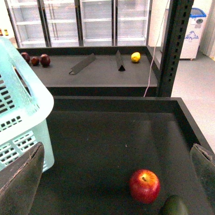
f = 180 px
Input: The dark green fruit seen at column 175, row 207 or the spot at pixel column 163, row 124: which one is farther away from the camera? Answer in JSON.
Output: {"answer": "spot at pixel column 163, row 124"}
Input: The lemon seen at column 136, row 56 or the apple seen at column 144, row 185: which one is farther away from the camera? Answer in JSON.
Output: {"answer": "lemon"}
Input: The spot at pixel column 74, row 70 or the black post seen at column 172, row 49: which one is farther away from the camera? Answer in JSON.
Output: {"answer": "spot at pixel column 74, row 70"}
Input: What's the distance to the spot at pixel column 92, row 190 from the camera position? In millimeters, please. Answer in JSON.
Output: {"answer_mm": 501}
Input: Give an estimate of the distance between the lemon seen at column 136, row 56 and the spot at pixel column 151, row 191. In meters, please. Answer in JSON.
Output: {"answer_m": 1.065}
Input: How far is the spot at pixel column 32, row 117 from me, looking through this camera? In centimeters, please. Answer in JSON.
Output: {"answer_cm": 22.3}
